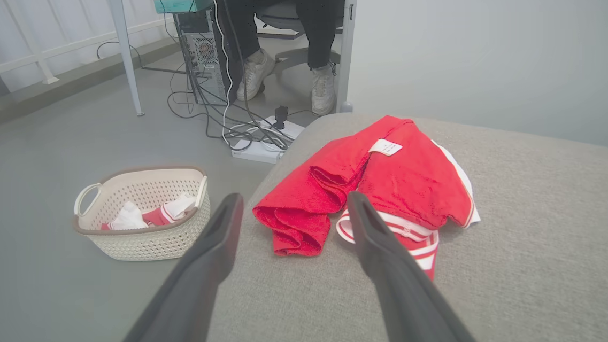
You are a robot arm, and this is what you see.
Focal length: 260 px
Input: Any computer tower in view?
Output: Yes
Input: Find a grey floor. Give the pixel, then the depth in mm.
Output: (38, 138), 1185 millimeters
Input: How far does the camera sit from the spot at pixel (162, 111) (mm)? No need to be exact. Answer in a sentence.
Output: The range from the camera to the spot at pixel (162, 111) is 1410 millimeters.
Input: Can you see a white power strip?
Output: Yes
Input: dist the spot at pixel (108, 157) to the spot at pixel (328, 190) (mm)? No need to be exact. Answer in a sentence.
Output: As the crow flies, the spot at pixel (108, 157) to the spot at pixel (328, 190) is 1195 millimeters.
